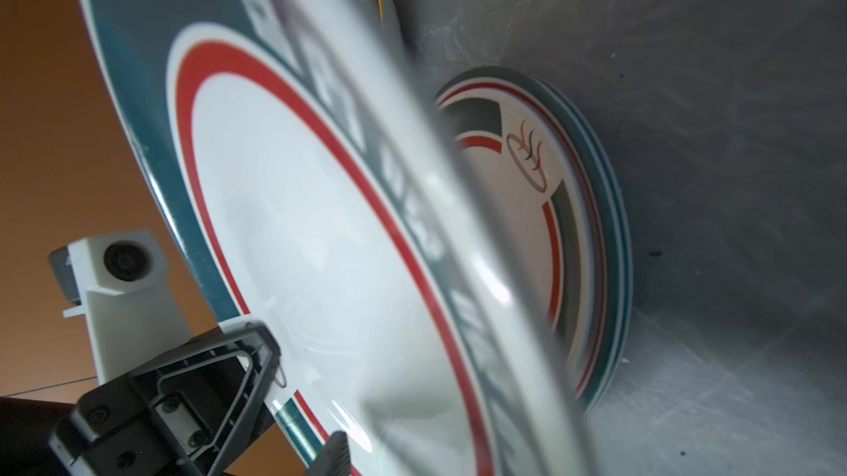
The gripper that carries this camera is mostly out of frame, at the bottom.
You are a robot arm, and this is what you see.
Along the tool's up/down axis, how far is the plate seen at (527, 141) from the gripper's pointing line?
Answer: You need 0.074 metres up.
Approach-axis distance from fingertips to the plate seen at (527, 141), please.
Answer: Estimated 0.088 metres.
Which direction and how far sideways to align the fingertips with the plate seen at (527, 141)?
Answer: Close to 0.044 metres to the right.
